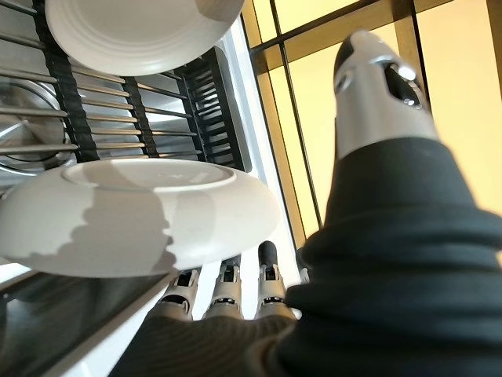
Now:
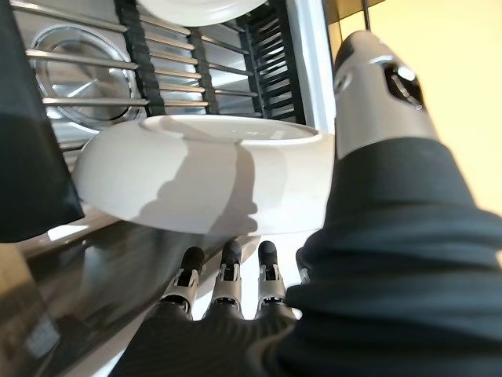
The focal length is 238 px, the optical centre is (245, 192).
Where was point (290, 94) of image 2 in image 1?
[226, 134]
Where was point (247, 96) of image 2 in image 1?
[187, 136]
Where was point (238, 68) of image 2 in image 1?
[176, 111]
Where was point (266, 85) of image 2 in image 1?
[205, 125]
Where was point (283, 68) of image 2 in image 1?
[219, 112]
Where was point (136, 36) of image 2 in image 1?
[67, 86]
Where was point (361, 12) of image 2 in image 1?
[283, 67]
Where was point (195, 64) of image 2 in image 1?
[131, 109]
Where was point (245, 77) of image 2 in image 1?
[184, 119]
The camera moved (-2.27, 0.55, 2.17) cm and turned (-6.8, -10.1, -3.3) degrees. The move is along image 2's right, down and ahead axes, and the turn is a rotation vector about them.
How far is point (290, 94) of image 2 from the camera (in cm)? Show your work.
In image 1: (226, 134)
Lens distortion: small
Without the rotation = (226, 134) rotated by (6.8, 10.1, 3.3) degrees = (273, 103)
Parallax in x = 273 − 290 = -17 px
Pixels from centre = 273 − 245 = 28 px
Depth = (focal length × move right − pixels from centre × move ahead) / parallax = (238 × (-2.27) − 28 × 2.17) / (-17) = (-540.26 − 60.76) / (-17) = -601.02 / (-17) = 35.4 cm
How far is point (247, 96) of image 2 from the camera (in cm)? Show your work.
In image 1: (187, 136)
Lens distortion: small
Without the rotation = (187, 136) rotated by (6.8, 10.1, 3.3) degrees = (233, 105)
Parallax in x = 233 − 247 = -14 px
Pixels from centre = 233 − 245 = -12 px
Depth = (focal length × move right − pixels from centre × move ahead) / parallax = (238 × (-2.27) − (-12) × 2.17) / (-14) = (-540.26 − (-26.04)) / (-14) = -514.22 / (-14) = 36.7 cm
